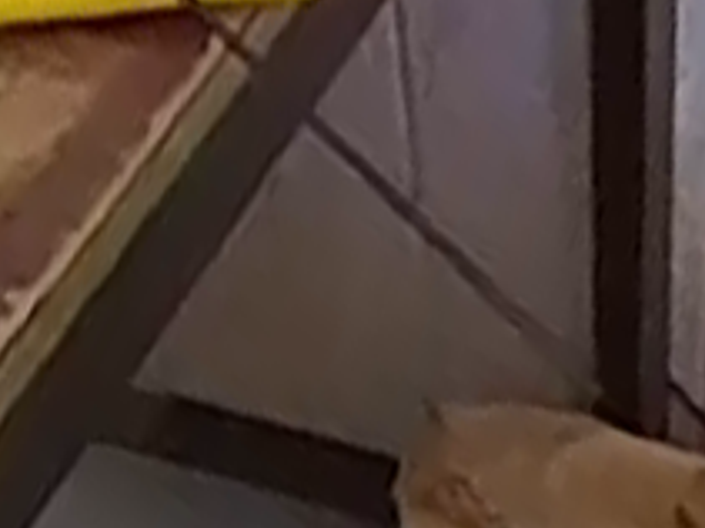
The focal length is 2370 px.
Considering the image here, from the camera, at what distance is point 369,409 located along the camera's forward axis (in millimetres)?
1100

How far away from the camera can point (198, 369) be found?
1.12 meters

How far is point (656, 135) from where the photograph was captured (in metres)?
0.93

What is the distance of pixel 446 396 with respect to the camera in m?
1.07

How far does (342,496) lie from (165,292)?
0.419 ft

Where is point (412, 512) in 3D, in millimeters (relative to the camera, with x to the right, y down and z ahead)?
(26, 106, 1015)

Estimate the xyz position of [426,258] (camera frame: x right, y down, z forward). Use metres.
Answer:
(0.032, -0.002, 1.028)

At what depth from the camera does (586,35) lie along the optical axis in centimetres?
91.5

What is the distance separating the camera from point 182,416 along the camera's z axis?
1147mm

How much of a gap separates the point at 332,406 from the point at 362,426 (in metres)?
0.02

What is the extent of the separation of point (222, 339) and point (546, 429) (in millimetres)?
201

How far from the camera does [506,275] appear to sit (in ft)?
3.33

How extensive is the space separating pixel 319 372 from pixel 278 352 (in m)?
0.02

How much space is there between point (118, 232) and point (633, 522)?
511 millimetres

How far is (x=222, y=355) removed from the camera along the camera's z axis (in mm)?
1114

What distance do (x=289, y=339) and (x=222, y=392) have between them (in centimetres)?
5.3

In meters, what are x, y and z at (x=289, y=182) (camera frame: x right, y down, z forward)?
(-0.027, -0.036, 1.039)

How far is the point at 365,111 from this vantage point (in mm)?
998
